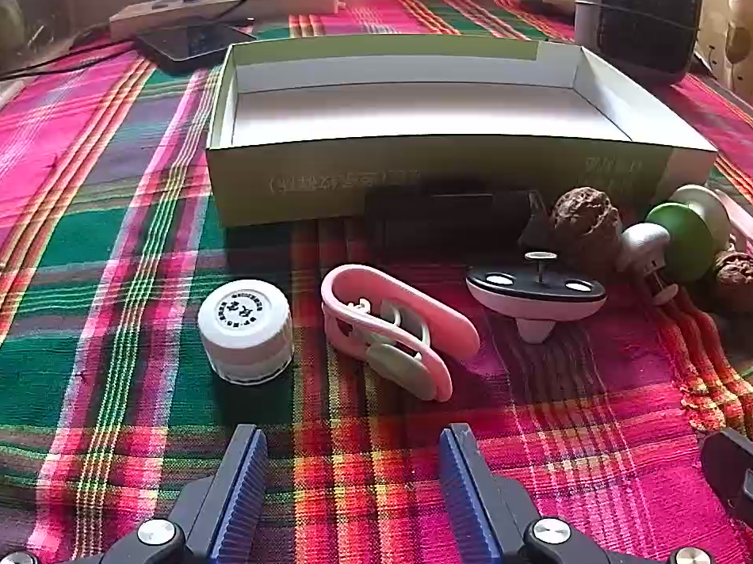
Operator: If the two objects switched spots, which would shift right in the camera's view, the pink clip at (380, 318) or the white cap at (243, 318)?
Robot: the white cap
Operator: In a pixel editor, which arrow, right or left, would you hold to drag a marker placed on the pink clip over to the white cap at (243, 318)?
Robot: left
